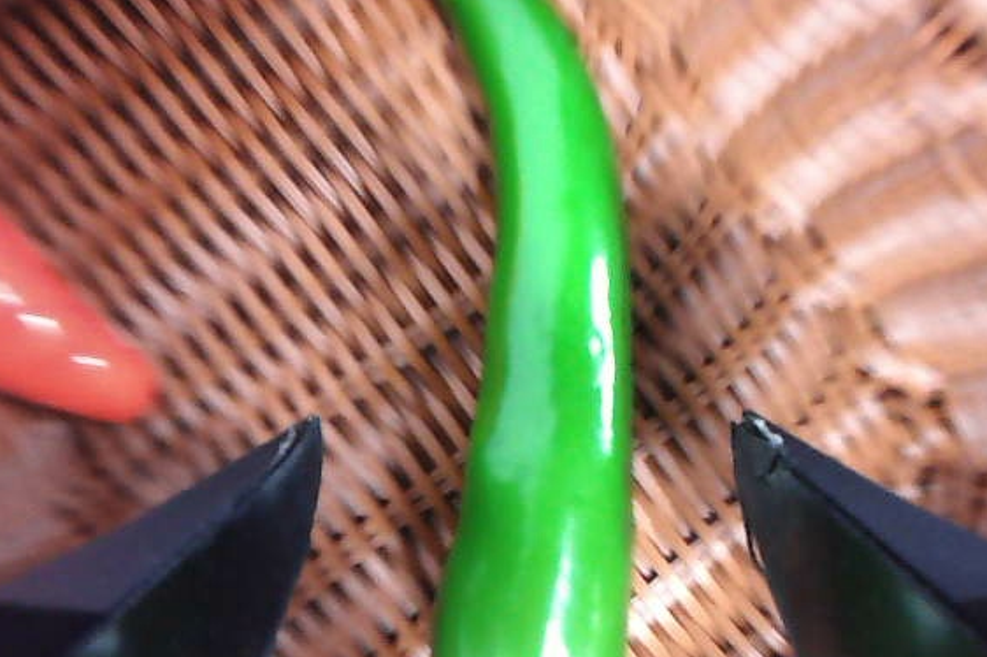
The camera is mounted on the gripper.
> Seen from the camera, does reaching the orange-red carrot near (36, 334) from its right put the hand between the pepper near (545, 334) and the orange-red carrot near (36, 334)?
yes
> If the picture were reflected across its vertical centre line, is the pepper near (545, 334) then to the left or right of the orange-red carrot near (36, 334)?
left
